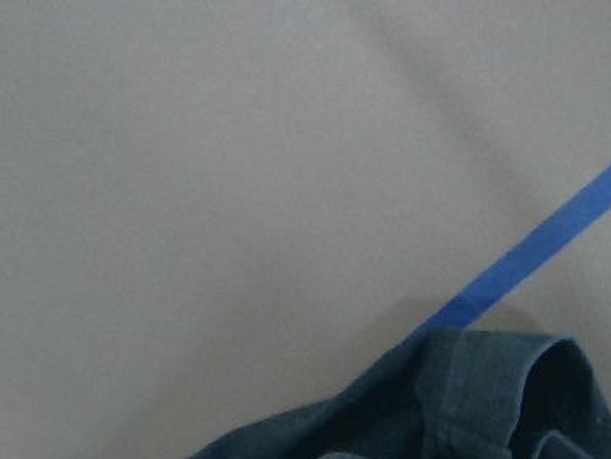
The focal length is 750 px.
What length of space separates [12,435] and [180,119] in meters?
0.119

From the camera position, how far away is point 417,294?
23.7 cm

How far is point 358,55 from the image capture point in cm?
22.9

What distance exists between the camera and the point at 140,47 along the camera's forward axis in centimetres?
22.9

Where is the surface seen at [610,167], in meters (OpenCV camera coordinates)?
(0.089, -0.018, 0.231)

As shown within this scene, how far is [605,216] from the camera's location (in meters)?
0.233

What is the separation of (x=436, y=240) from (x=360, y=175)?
3.1 centimetres

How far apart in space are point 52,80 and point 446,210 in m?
0.129

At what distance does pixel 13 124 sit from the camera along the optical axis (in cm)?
23.1

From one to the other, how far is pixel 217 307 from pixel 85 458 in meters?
0.068

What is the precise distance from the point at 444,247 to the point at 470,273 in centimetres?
1.1

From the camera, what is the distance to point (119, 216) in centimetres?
23.3

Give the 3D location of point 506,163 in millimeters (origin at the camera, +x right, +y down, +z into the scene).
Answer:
(60, -20, 231)

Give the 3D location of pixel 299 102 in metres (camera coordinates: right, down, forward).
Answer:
(-0.002, -0.039, 0.231)

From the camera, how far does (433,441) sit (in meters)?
0.230

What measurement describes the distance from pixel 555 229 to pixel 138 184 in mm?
128

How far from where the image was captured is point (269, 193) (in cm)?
23.4

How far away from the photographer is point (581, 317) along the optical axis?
237 mm
